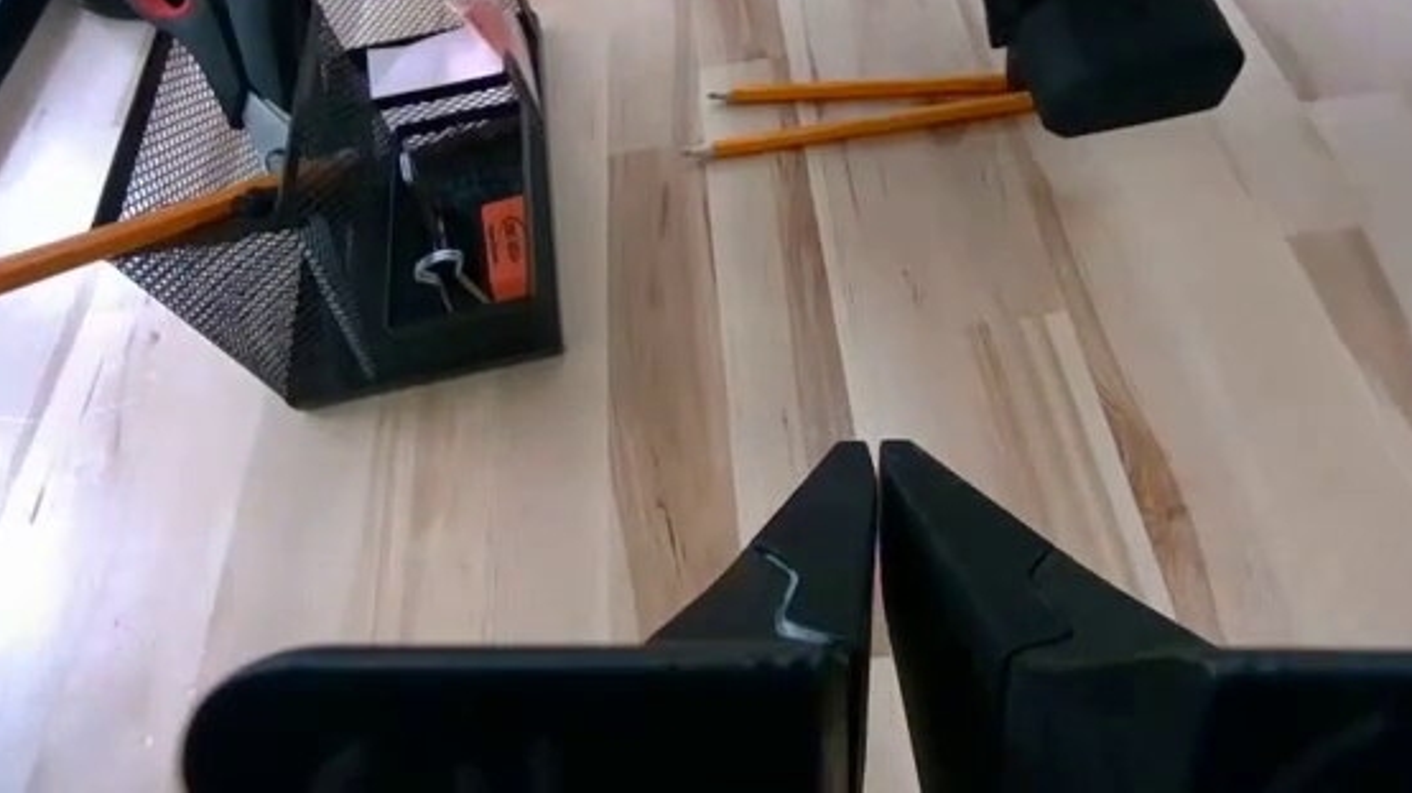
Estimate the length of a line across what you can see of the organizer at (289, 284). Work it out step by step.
True size ≈ 12.9 cm
Edge pixels: (306, 30), (376, 390)
Size in the image = √((376 − 306)² + (390 − 30)²) = 367 px
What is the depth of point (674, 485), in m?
0.290
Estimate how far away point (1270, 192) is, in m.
0.340
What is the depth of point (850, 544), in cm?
7.4
